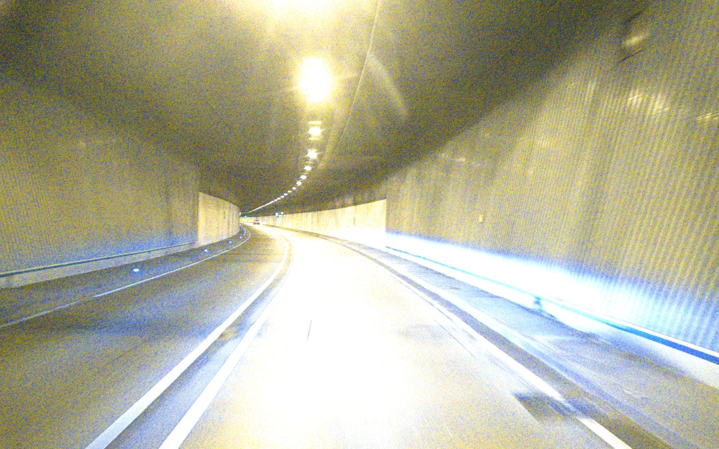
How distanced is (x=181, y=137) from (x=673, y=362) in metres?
23.0

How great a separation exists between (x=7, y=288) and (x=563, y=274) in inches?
392

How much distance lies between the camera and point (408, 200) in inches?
1025

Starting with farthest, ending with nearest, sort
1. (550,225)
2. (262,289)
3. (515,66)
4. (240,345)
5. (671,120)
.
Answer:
(262,289) → (515,66) → (550,225) → (240,345) → (671,120)

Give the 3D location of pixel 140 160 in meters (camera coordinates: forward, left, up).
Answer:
(19.96, 6.91, 1.92)

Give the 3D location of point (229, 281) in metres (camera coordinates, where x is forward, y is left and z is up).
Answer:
(16.45, 3.38, -1.41)

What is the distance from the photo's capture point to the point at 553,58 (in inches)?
399

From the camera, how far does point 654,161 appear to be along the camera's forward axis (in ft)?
22.6

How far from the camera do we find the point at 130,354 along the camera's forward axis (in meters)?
7.35

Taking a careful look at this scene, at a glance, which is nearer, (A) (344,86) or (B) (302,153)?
(A) (344,86)

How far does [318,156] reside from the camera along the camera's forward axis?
111 feet

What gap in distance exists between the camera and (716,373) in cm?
572

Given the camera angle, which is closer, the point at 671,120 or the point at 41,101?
the point at 671,120

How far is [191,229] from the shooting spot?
29.4 m

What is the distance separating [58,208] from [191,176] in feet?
50.0

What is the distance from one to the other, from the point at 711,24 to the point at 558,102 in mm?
3965

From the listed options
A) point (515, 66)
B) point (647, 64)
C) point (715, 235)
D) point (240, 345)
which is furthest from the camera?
point (515, 66)

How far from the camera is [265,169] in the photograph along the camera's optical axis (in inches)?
1696

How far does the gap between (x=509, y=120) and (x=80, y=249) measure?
406 inches

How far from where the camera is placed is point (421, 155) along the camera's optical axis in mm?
23404

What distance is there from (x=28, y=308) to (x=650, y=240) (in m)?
9.52

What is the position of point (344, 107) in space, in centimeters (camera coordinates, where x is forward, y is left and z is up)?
(1950, 46, 344)

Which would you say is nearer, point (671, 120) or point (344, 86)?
point (671, 120)
